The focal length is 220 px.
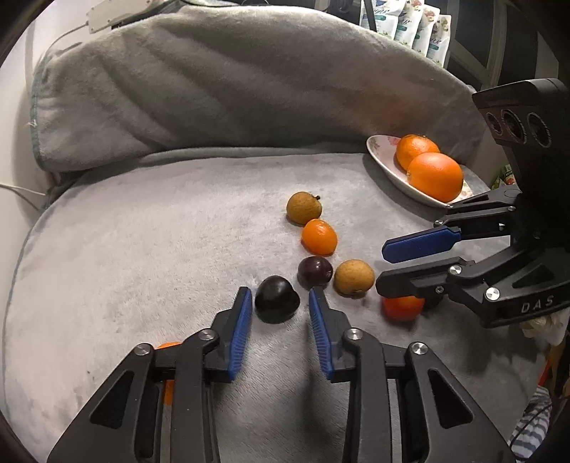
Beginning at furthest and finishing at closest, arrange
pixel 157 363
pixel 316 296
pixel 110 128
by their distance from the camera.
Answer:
pixel 110 128
pixel 316 296
pixel 157 363

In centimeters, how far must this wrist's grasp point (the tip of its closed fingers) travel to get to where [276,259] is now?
3.4

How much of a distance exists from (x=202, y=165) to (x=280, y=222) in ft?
0.41

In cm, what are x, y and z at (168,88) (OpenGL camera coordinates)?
(-11.8, 15.6, -16.9)

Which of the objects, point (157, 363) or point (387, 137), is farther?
point (387, 137)

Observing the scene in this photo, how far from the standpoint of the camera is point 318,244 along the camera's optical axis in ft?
0.52

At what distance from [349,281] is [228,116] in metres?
0.21

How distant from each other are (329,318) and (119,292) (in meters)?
0.14

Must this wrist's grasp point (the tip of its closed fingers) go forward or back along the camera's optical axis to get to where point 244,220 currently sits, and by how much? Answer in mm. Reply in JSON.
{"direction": "forward", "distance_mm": 50}

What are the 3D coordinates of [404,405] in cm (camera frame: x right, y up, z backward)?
(4.2, -5.7, -4.9)

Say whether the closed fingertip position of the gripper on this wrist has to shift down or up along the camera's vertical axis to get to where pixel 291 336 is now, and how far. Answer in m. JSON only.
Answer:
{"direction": "down", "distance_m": 0.025}

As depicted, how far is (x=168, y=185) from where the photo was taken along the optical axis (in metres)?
0.20

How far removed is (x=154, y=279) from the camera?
134 millimetres

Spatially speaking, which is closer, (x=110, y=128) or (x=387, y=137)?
(x=110, y=128)

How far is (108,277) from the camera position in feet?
0.41

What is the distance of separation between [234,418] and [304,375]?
4.6 centimetres

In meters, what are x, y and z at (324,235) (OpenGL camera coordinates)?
(0.031, 0.001, -0.158)

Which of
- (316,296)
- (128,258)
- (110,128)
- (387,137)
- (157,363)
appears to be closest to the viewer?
(157,363)

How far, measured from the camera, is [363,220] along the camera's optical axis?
0.643 ft

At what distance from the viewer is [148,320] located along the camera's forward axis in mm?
114

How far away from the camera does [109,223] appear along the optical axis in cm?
16.1

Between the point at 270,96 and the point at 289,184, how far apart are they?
0.10 m

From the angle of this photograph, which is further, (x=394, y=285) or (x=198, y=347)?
(x=394, y=285)

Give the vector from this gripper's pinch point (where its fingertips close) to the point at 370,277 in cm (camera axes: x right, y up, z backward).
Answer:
(5.8, 0.8, -0.3)

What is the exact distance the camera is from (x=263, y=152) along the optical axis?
262 mm

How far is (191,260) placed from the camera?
0.488 ft

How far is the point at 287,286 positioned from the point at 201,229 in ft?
0.29
